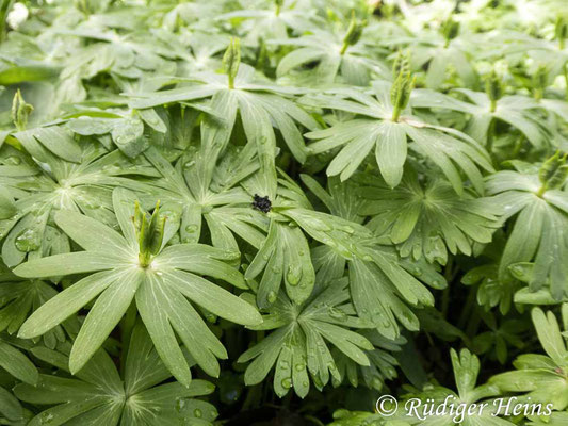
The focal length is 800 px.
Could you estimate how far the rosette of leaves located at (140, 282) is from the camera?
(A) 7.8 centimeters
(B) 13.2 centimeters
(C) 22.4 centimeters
C
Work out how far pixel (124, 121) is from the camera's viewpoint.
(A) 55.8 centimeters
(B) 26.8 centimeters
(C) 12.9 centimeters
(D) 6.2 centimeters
B
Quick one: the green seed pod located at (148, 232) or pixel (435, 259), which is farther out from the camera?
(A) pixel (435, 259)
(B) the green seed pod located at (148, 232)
A
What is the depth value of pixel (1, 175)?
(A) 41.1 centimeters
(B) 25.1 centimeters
B
